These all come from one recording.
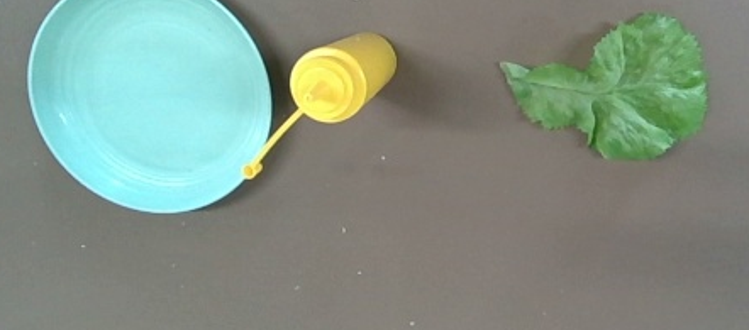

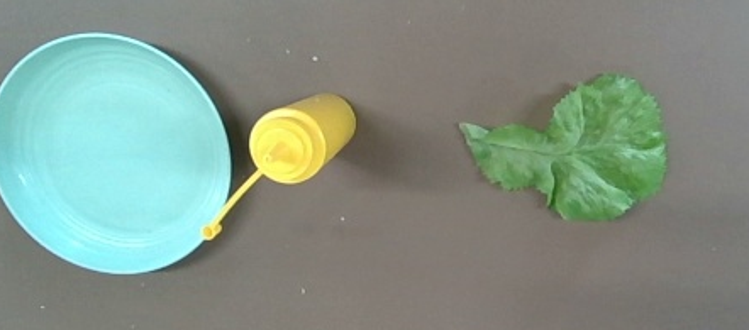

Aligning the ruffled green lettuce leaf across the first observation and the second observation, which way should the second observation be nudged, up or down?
Up.
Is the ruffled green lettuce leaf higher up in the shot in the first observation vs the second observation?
Yes.
